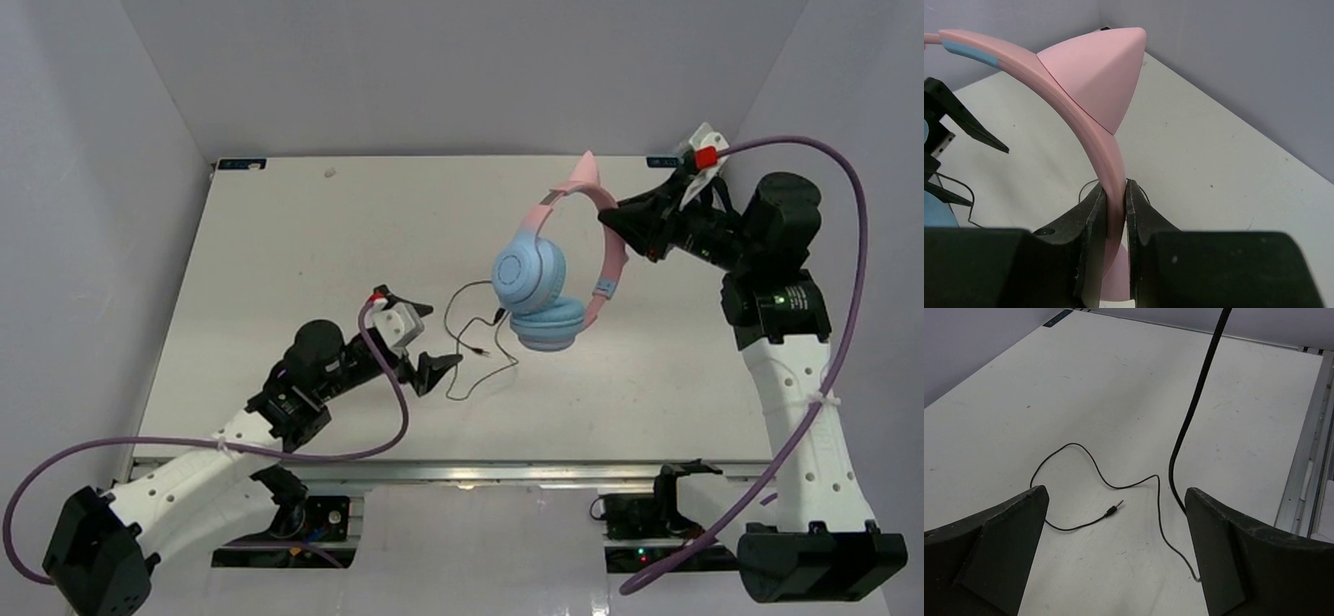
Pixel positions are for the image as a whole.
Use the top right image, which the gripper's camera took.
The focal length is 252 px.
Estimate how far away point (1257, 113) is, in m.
0.641
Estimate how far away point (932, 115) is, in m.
0.322
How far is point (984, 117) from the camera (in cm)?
70.1
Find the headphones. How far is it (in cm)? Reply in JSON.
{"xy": [1091, 145], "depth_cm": 11.1}
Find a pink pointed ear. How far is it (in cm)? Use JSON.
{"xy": [1096, 70], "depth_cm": 10.6}
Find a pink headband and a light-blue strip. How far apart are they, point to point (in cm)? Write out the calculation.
Pink headband: pixel (1021, 67), depth: about 9.8 cm
Light-blue strip: pixel (972, 52), depth: about 9.7 cm
Gap across the image: about 1.9 cm
Depth gap = 9.8 - 9.7 = 0.1 cm
Total distance = sqrt(gap across the image^2 + depth gap^2) = sqrt(1.9^2 + 0.1^2) = 1.9 cm
